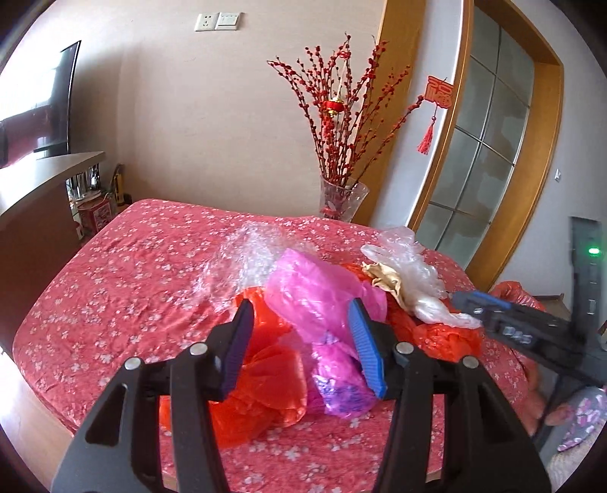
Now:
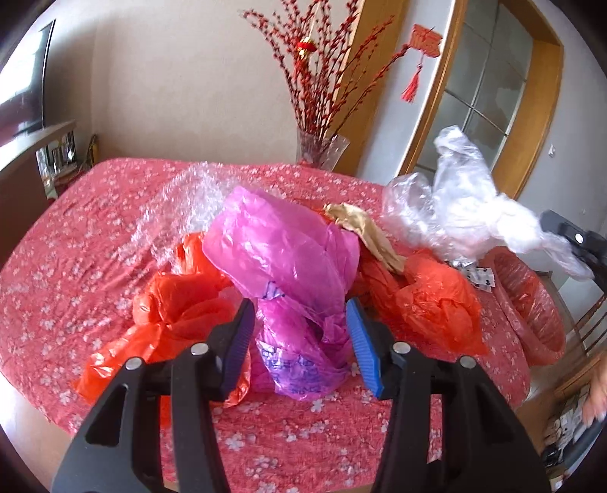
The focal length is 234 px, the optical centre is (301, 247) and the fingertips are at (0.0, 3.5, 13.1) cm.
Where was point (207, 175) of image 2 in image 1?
[255, 233]
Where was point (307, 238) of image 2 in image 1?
[349, 295]
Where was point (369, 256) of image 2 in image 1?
[396, 307]
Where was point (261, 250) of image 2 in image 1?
[316, 305]
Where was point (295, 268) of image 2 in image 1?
[342, 320]
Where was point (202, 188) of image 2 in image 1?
[251, 245]
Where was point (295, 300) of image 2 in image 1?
[344, 344]
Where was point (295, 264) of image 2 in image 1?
[342, 316]
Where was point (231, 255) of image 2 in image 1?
[291, 309]
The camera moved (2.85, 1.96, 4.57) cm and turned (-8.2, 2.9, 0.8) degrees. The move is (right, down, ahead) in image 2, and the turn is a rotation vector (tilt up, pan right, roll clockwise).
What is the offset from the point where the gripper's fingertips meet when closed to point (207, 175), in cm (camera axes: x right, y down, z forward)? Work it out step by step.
Match in image 1: (255, 233)
Lens distortion: too large to triangulate
Estimated depth ≈ 22.7 cm
Right of the camera ≈ -10.1 cm
Down from the camera ≈ -7.7 cm
From the fingertips = (right, down, depth) - fingertips = (-10.1, -7.7, 22.7) - (0.0, 3.5, 13.1) = (-10.1, -11.2, 9.6) cm
Would the fingertips close on that exact spot? no
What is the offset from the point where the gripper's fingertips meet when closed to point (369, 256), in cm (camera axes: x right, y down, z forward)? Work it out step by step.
Match in image 1: (396, 307)
Lens distortion: too large to triangulate
Estimated depth ≈ 19.5 cm
Right of the camera = (x - centre x) * depth / focal length = (369 - 301) * 19.5 / 234 = 5.7 cm
Down from the camera = (y - centre y) * depth / focal length = (256 - 247) * 19.5 / 234 = 0.8 cm
From the fingertips = (right, down, depth) - fingertips = (5.7, 0.8, 19.5) - (0.0, 3.5, 13.1) = (5.7, -2.7, 6.4) cm
Would the fingertips close on that exact spot? no
